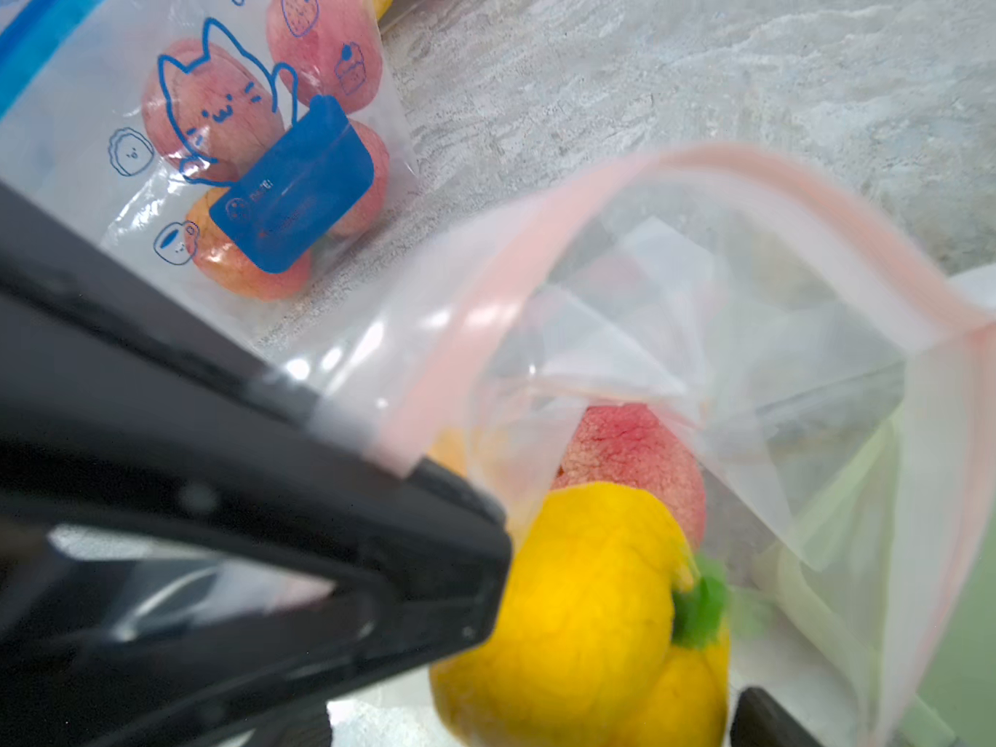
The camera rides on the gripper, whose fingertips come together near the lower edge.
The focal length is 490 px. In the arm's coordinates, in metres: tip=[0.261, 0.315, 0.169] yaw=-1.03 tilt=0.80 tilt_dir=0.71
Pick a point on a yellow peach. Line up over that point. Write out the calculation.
Yellow peach: at (578, 649)
Going straight down, the gripper lands at: (538, 716)
Error right in the picture ≈ 0.009 m
Error up in the picture ≈ 0.012 m
Picture right, in the arm's axes = (cos(yaw), sin(yaw)) = (cos(-1.03), sin(-1.03)) = (0.515, -0.857)
Picture up, in the arm's axes = (-sin(yaw), cos(yaw)) = (0.857, 0.515)
Move = error right × picture right + error up × picture up = 0.009 × (0.515, -0.857) + 0.012 × (0.857, 0.515) = (0.015, -0.002) m
Target = tip + move = (0.261, 0.315) + (0.015, -0.002) = (0.276, 0.313) m
Distance to move = √(0.015² + (-0.002)²) = 0.015 m
Lined up before the move (within 0.02 m)? 0.015 < 0.02, so yes
